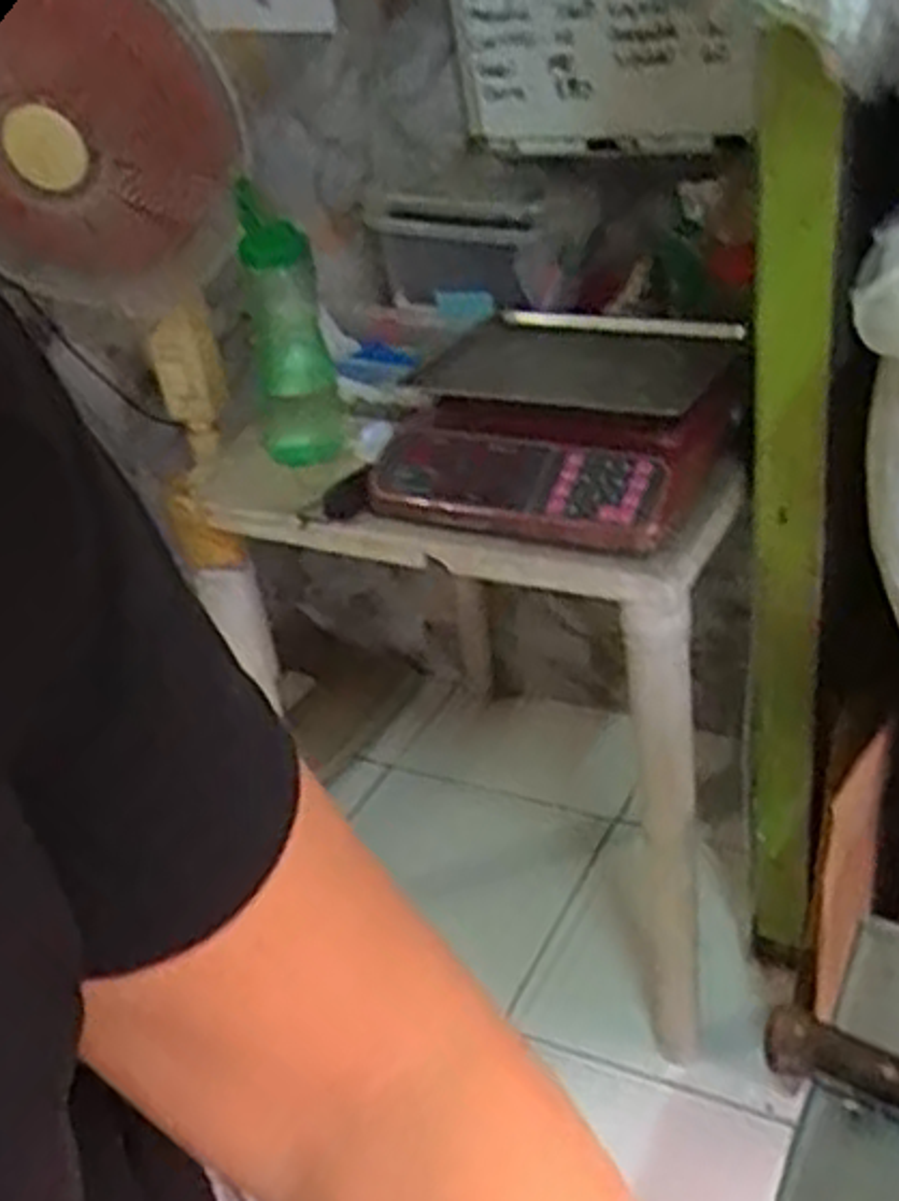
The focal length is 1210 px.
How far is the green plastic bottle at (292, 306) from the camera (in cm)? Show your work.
Opposite edges: (250, 185), (289, 467)
Physical size ~ 30.5 cm
Size in pixels = sqrt((289 - 250)**2 + (467 - 185)**2) = 285 px
Depth = focal length * physical size / size in pixels = 1210 * 30.5 / 285 = 129.5 cm
